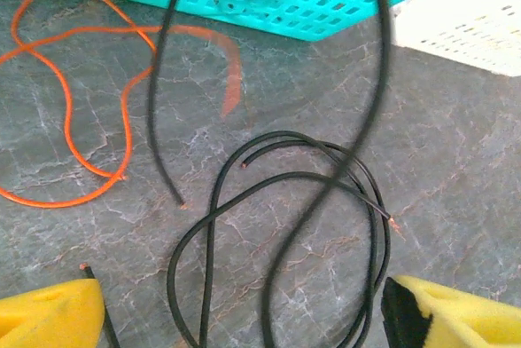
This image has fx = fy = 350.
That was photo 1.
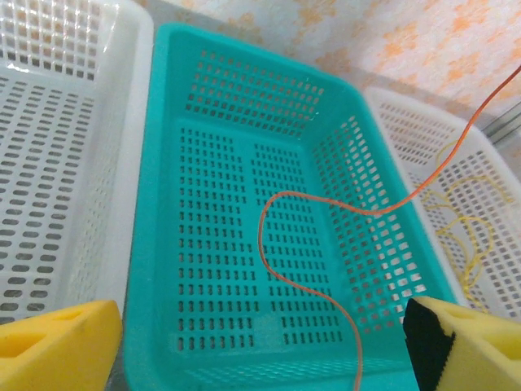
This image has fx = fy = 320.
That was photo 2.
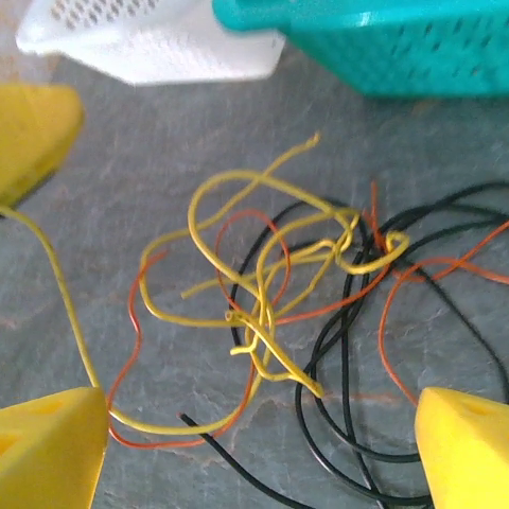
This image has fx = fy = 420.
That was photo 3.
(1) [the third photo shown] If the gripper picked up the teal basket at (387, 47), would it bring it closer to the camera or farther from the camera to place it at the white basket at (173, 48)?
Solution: farther
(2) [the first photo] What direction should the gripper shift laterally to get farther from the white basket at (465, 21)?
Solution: left
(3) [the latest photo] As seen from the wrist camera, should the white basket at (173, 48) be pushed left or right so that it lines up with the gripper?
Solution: right
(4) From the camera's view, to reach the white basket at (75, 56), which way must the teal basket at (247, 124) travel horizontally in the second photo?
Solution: left
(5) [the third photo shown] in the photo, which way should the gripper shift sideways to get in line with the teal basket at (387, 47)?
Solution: right
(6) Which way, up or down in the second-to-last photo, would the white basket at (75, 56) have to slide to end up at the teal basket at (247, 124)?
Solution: down
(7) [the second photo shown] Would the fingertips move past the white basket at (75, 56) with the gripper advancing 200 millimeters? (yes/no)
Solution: No.
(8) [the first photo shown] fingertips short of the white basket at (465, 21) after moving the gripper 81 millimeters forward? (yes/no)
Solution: Yes.
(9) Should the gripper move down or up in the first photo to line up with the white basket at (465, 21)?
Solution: up
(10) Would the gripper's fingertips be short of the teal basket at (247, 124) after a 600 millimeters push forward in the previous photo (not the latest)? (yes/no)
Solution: No.
